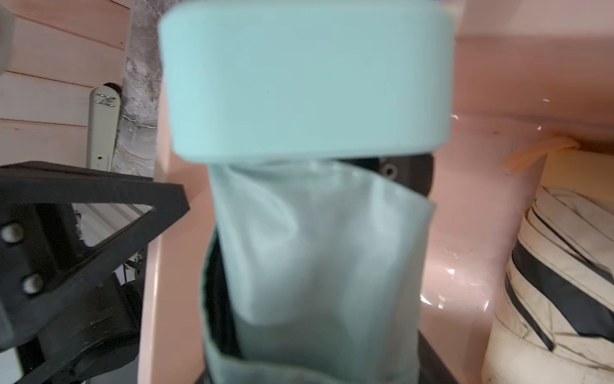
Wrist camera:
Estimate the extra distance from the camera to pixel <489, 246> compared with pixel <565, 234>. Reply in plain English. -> By about 0.05 meters.
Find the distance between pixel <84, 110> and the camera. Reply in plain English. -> It's about 0.50 meters away.
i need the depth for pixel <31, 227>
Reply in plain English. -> It's 0.12 meters away.
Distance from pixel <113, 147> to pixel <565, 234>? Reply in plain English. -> I'd say 0.55 meters.
